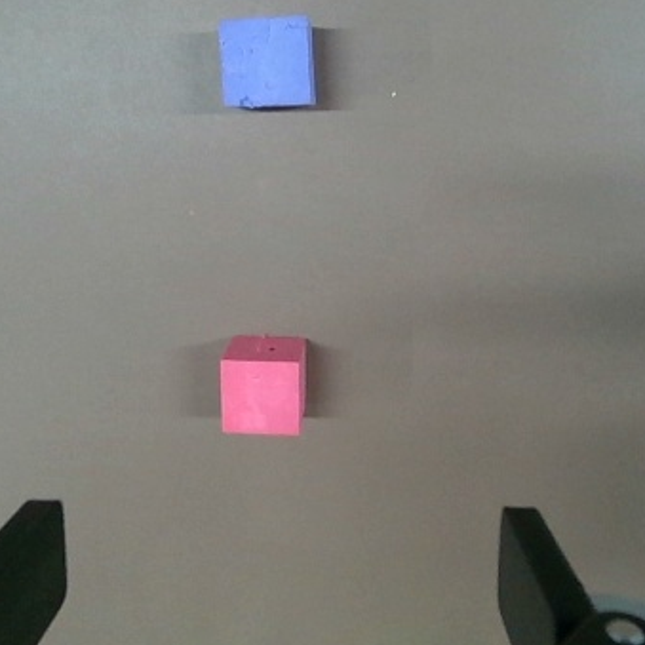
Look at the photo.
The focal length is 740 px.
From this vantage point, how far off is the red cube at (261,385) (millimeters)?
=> 557 mm
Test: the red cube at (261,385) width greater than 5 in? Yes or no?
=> no
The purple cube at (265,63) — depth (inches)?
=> 20 in
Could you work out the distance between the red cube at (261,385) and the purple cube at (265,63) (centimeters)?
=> 23 cm
